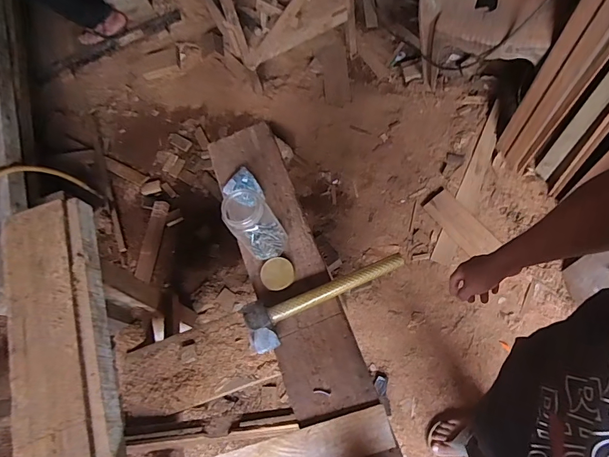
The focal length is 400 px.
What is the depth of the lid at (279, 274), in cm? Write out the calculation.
Edge pixels: (259, 274), (295, 274)
Actual size parallel to the image plane ~ 6.7 cm
Size in the image = 295 - 259 = 36 px
Distance = focal length * actual size / size in the image = 400 * 6.7 / 36 = 74.4 cm
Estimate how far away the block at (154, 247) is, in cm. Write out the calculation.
Edge pixels: (163, 200), (141, 280)
Actual size parallel to the image plane ~ 32.3 cm
Size in the image = sqrt((163 - 141)**2 + (280 - 200)**2) = 83 px
Distance = focal length * actual size / size in the image = 400 * 32.3 / 83 = 155.7 cm
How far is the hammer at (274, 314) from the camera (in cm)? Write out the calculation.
Edge pixels: (243, 320), (404, 264)
Actual size parallel to the image plane ~ 30.1 cm
Size in the image = sqrt((404 - 243)**2 + (320 - 264)**2) = 170 px
Distance = focal length * actual size / size in the image = 400 * 30.1 / 170 = 70.8 cm
